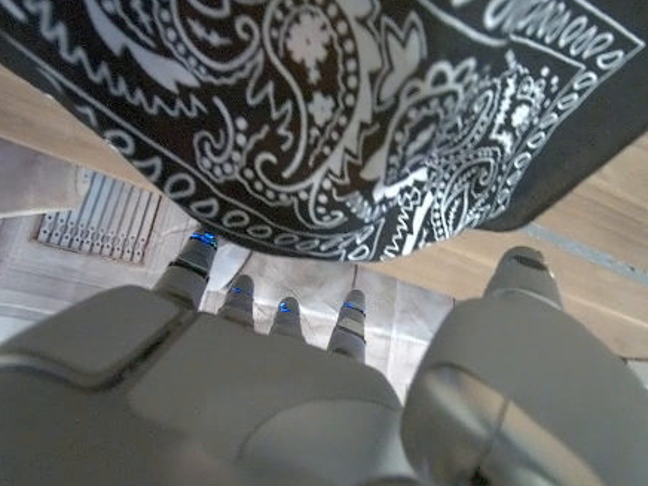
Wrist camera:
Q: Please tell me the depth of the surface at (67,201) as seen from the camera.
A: 47.0 centimeters
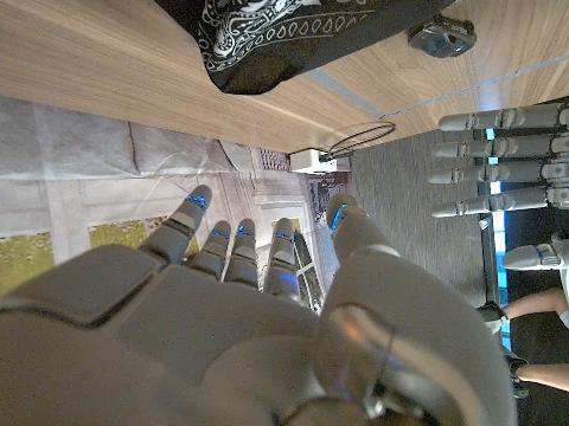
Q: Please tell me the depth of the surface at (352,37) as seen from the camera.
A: 20.3 centimeters
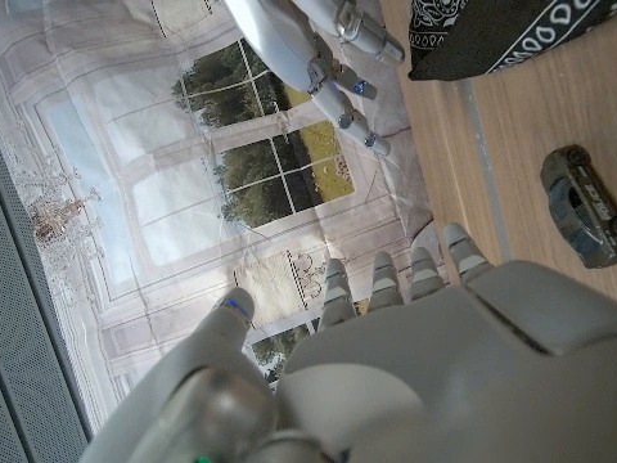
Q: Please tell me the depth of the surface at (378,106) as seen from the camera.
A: 56.0 centimeters
